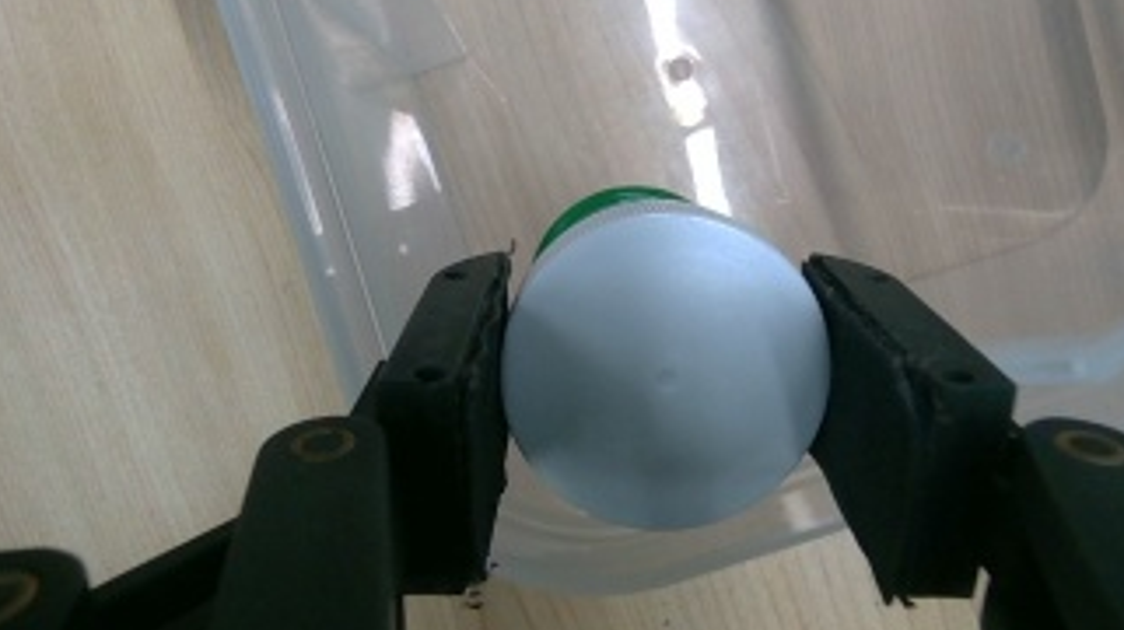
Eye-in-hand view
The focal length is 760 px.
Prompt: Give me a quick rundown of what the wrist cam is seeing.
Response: Two black gripper fingers are on either side of an object with a round, pale blue-grey top and a bit of green showing behind it. Below it is a clear plastic container sitting on a light wood-look surface.

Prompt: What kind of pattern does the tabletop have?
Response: It has a light wood-grain pattern with fine streaks.

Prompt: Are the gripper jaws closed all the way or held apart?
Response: They're held apart, with the round object between them.

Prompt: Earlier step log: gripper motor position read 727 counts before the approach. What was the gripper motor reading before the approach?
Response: 727 counts

Prompt: Does the object at (663, 379) fit in 65 millimetres of space side to side?
Response: Yes.

Prompt: I'd like the distance from the camera to the object at (663, 379). Roughly is fine.
Response: Roughly 88 millimetres.

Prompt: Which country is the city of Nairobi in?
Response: Nairobi is in Kenya.

